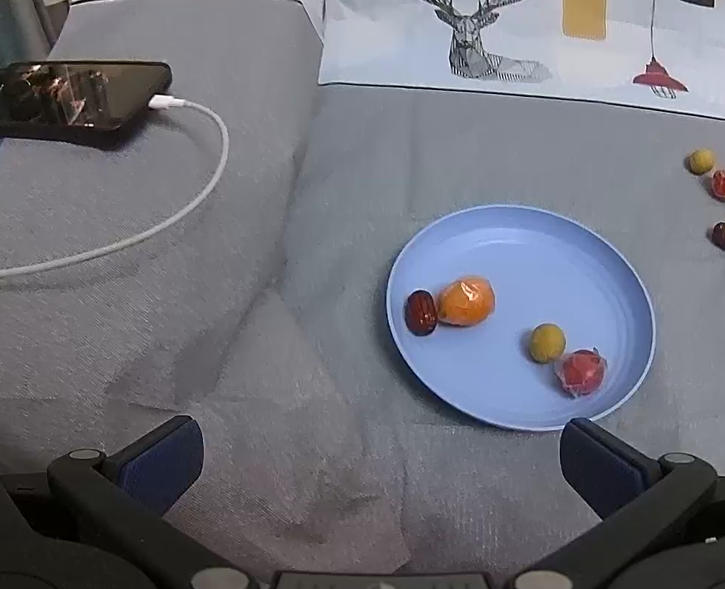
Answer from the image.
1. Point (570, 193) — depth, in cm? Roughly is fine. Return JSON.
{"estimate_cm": 48}
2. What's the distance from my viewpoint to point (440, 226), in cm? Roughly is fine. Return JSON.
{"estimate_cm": 42}
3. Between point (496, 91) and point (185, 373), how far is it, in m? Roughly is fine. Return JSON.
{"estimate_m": 0.48}
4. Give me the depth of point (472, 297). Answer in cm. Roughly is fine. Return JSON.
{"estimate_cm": 37}
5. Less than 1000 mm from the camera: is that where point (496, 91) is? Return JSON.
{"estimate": true}
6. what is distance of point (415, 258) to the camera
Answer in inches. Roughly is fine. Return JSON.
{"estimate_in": 16}
